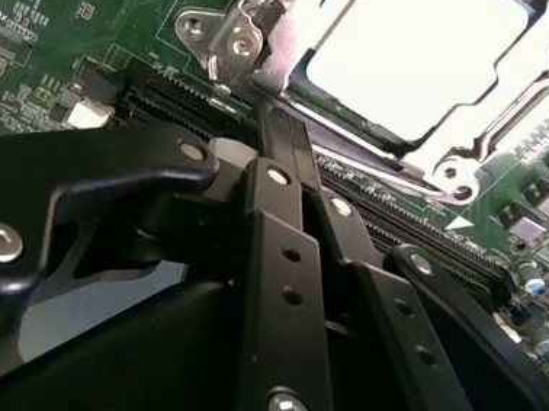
In camera coordinates, the cpu at pixel [423, 35] has a depth of 0.140 m.
Between the point at [503, 140] and the point at [238, 262], the lens is nearest to the point at [238, 262].
Relative to the camera, the point at [305, 218] sits at a depth of 0.122 m.
